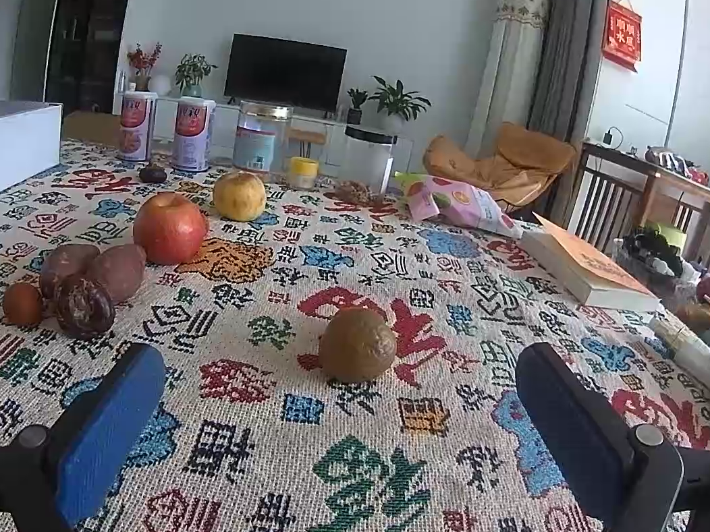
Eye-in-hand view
Question: In a left-right mirrored copy of the photo, which side of the book at column 599, row 284 is the red apple at column 171, row 226 on, right or left?
Answer: right

Question: If the round brownish-green fruit at column 356, row 341 got shoved away from the yellow fruit at column 239, row 195, would it move to the right from the camera's view?
Answer: yes

Question: To get the yellow fruit at column 239, row 195 sliding toward the book at column 599, row 284, which side of it do I hit, left or right, camera view?
Answer: left

Question: In this photo, which edge of the round brownish-green fruit at column 356, row 341 faces toward the red apple at column 171, row 226: left or right?
Answer: left

Question: Which has less clearance from the photo's bottom edge, the yellow fruit at column 239, row 195 or the round brownish-green fruit at column 356, row 341?
Answer: the round brownish-green fruit

